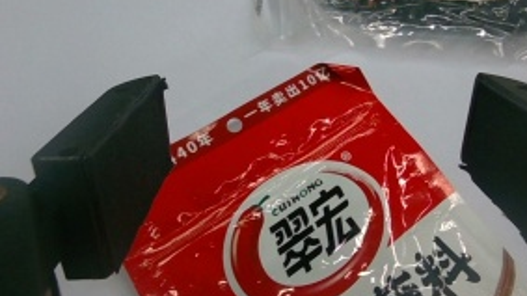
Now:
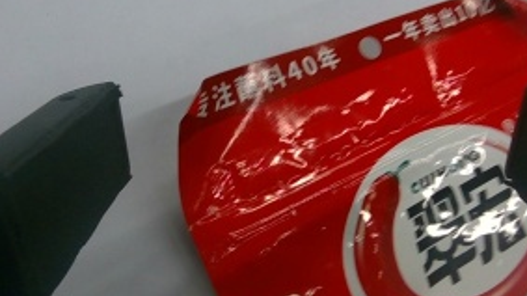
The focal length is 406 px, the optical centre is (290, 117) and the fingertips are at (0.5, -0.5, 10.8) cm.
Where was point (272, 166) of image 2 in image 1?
[175, 217]
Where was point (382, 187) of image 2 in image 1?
[250, 215]
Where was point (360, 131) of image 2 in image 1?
[232, 183]
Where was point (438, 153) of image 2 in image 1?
[291, 186]
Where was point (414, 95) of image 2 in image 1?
[270, 151]
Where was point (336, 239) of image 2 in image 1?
[218, 255]
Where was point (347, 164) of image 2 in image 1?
[224, 206]
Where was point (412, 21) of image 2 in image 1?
[264, 99]
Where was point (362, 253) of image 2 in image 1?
[236, 261]
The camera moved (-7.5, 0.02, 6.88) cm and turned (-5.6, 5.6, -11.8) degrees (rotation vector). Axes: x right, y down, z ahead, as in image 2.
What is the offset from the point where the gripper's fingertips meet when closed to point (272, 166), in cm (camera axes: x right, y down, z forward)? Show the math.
Match in image 1: (175, 217)
Lens distortion: small
Corrected for the turn = (175, 217) rotated by (5.6, -5.6, 11.8) degrees = (119, 149)
Shift in x = 119 - 272 = -153 px
Pixels from centre = 119 - 290 = -171 px
Depth = (focal length * move right - pixels from centre * move ahead) / shift = (406 * (-7.5) - (-171) * 6.88) / (-153) = (-3045 - (-1176.48)) / (-153) = -1868.52 / (-153) = 12.2 cm
Right of the camera = (x - centre x) * depth / focal length = (272 - 290) * 12.2 / 406 = -0.5 cm
Down from the camera = (y - centre y) * depth / focal length = (166 - 117) * 12.2 / 406 = 1.5 cm
Offset = (right, down, depth) - fingertips = (-0.5, 1.5, 12.2) - (0.5, -0.5, 10.8) = (-1.0, 2.0, 1.4) cm
Between the fingers? no
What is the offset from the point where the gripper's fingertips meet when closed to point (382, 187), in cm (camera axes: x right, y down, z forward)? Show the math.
Match in image 1: (250, 215)
Lens distortion: small
Corrected for the turn = (250, 215) rotated by (5.6, -5.6, 11.8) degrees = (195, 161)
Shift in x = 195 - 382 = -187 px
Pixels from centre = 195 - 290 = -95 px
Depth = (focal length * move right - pixels from centre * move ahead) / shift = (406 * (-7.5) - (-95) * 6.88) / (-187) = (-3045 - (-653.6)) / (-187) = -2391.4 / (-187) = 12.8 cm
Right of the camera = (x - centre x) * depth / focal length = (382 - 290) * 12.8 / 406 = 2.9 cm
Down from the camera = (y - centre y) * depth / focal length = (187 - 117) * 12.8 / 406 = 2.2 cm
Offset = (right, down, depth) - fingertips = (2.9, 2.2, 12.8) - (0.5, -0.5, 10.8) = (2.4, 2.7, 2.0) cm
Between the fingers? no
